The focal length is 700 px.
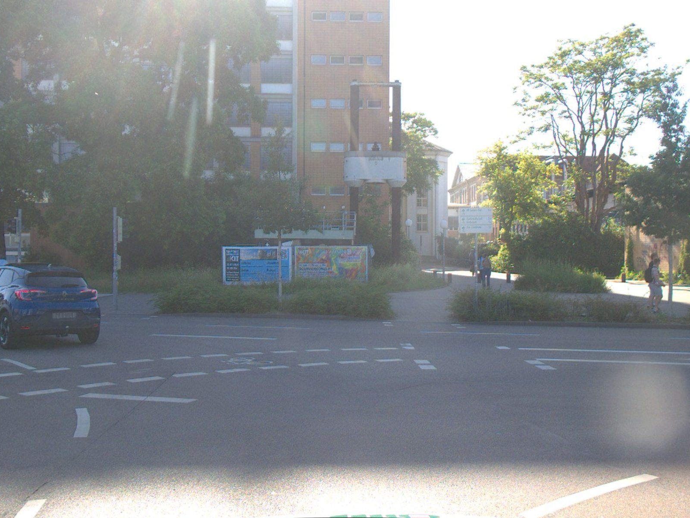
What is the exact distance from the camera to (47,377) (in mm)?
10169

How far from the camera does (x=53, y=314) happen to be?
13067 millimetres

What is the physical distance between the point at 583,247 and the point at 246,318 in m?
35.7

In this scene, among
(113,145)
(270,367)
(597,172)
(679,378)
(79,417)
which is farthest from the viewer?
(597,172)

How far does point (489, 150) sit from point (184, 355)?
50.8m

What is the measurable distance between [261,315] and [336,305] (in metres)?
2.43

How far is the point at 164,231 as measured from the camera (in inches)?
1337

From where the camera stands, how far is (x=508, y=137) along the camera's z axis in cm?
5325

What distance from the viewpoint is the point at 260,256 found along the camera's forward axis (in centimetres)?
3254

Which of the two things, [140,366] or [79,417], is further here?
[140,366]

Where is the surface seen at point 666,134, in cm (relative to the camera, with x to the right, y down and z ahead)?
(953, -349, 2054)

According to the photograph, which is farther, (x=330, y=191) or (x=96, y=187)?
(x=330, y=191)

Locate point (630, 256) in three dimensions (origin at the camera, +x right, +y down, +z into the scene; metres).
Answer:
(17.95, -0.15, 43.77)

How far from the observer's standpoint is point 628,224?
21500mm

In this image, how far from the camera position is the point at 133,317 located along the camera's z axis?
22015 mm

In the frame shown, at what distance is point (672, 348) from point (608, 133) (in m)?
40.5

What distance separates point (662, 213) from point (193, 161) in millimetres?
22859

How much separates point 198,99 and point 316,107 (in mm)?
25274

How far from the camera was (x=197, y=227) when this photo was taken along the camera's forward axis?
113 ft

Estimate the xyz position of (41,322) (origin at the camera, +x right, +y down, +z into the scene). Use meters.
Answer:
(-5.62, 1.12, 12.93)

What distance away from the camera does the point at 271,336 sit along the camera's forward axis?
16.3 m

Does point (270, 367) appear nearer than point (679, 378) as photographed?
No

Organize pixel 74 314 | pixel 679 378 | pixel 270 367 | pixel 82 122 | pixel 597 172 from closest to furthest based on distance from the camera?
pixel 679 378
pixel 270 367
pixel 74 314
pixel 82 122
pixel 597 172
